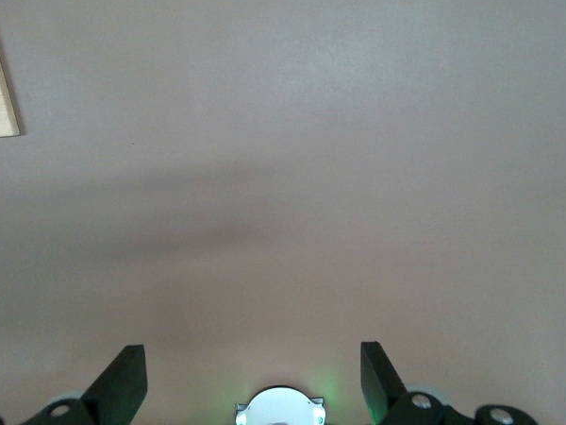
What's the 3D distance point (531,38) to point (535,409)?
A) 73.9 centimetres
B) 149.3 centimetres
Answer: A) 73.9 centimetres
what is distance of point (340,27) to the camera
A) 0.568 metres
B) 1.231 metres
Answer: A) 0.568 metres
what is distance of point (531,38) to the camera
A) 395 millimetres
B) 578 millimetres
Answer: B) 578 millimetres
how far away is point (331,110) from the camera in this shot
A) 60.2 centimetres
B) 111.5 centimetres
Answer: A) 60.2 centimetres
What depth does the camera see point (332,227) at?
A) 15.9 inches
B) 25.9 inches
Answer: B) 25.9 inches
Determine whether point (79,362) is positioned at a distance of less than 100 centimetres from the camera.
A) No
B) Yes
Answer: B) Yes
